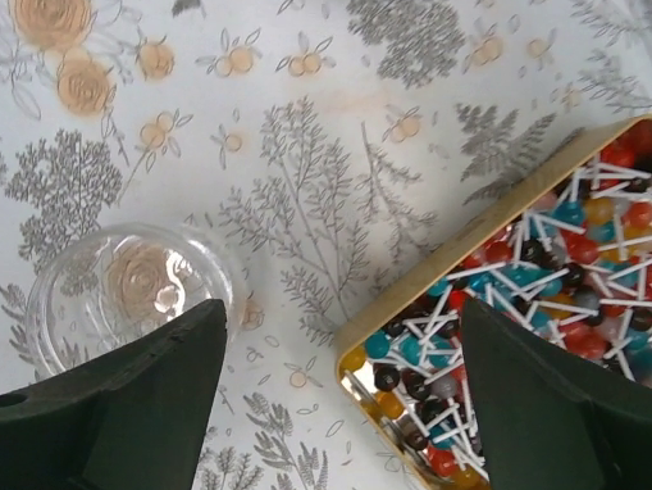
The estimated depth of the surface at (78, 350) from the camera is 27.6 centimetres.
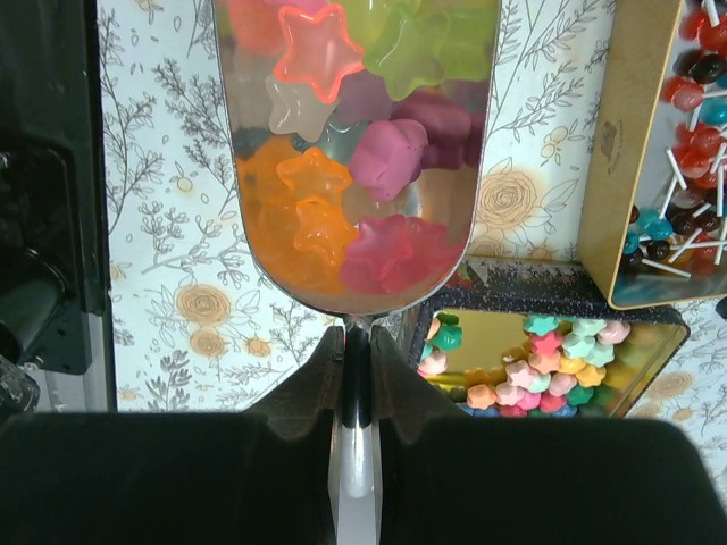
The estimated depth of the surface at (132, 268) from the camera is 30.3 centimetres.
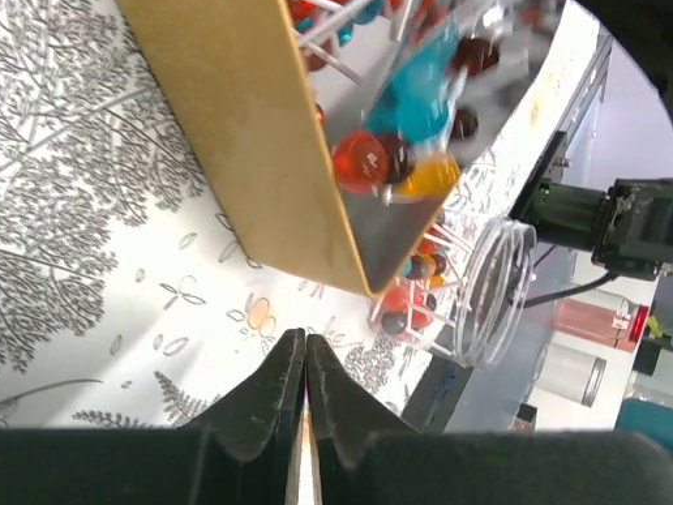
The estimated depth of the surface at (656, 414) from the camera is 229.2 centimetres.
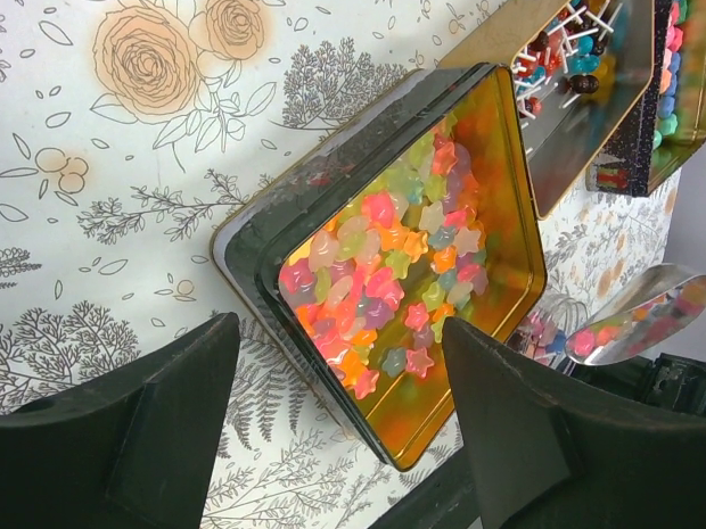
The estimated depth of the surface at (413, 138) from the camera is 19.6 centimetres.
